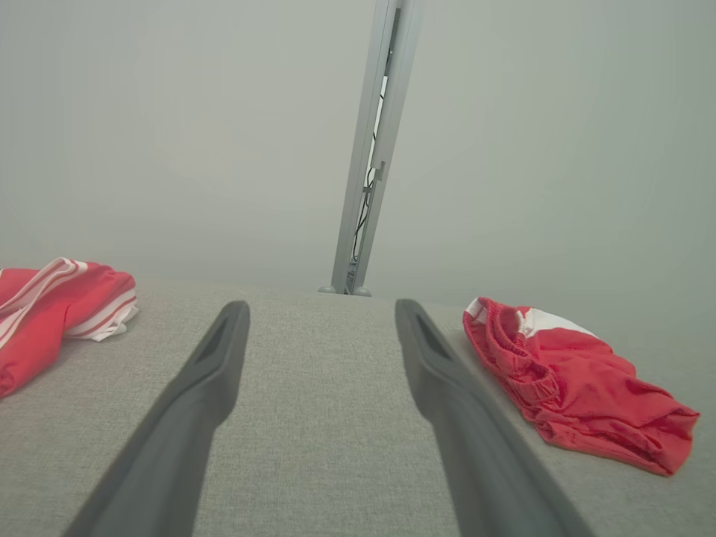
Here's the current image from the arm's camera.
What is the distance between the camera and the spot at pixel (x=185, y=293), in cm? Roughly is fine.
Looks like 39 cm.
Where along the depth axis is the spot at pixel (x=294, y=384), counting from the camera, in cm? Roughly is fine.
28 cm from the camera.
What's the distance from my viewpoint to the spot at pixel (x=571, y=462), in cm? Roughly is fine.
26 cm.
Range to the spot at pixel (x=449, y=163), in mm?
Around 687 mm.
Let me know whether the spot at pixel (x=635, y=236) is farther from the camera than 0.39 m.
yes
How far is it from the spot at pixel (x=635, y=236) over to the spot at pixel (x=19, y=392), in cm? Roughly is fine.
Roughly 98 cm in a straight line.
